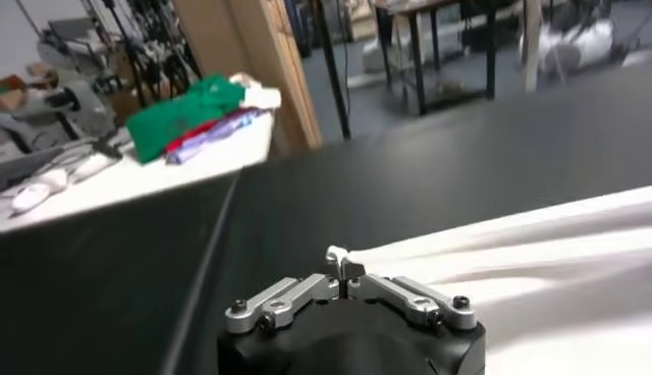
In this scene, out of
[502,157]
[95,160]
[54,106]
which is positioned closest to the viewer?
[502,157]

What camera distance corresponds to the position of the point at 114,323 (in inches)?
13.88

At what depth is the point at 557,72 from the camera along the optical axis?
7.858 ft

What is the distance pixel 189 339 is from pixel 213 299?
1.79 inches

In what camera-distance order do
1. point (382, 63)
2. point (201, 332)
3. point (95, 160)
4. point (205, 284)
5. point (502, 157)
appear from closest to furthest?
1. point (201, 332)
2. point (205, 284)
3. point (502, 157)
4. point (95, 160)
5. point (382, 63)

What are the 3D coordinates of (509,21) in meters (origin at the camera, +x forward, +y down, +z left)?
(3.384, -1.701, -1.869)

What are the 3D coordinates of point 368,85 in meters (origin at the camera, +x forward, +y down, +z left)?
(3.406, -1.055, -0.423)

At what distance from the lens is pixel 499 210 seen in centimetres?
34.3

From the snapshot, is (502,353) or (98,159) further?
(98,159)

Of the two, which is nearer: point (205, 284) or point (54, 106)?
point (205, 284)

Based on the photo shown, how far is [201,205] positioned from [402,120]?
216.7cm

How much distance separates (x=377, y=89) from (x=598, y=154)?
2993mm

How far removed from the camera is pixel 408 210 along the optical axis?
380mm

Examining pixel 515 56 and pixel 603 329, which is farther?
pixel 515 56

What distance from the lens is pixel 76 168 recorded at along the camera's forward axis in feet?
2.489

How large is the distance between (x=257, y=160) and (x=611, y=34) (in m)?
2.815

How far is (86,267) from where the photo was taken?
1.495 feet

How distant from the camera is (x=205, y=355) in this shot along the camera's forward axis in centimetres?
29.3

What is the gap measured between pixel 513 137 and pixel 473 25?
371.4cm

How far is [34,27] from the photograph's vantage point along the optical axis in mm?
3444

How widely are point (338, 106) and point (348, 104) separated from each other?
1.506 meters

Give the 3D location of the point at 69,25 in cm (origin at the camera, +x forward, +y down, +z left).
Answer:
(377.4, -185.1, 292.4)

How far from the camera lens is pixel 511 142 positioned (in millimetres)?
437
